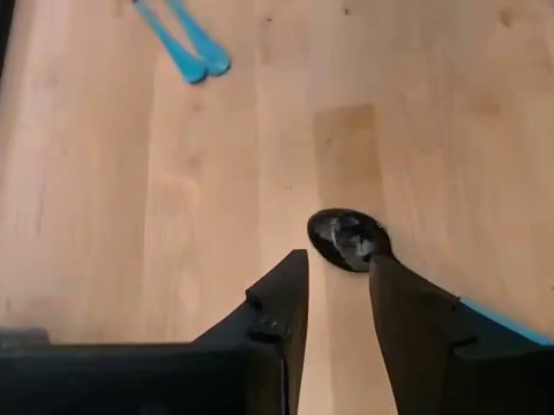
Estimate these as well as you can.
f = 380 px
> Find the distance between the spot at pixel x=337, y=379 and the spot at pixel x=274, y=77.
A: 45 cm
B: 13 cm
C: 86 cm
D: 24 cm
D
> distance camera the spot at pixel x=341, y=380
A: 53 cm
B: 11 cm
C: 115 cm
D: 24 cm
D
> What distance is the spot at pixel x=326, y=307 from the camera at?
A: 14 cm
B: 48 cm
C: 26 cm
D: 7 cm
C
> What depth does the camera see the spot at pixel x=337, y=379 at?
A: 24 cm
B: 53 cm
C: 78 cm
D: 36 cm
A
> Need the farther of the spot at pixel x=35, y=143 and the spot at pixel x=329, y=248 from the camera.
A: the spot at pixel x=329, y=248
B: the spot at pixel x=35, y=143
B
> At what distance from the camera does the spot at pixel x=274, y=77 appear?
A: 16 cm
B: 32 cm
B
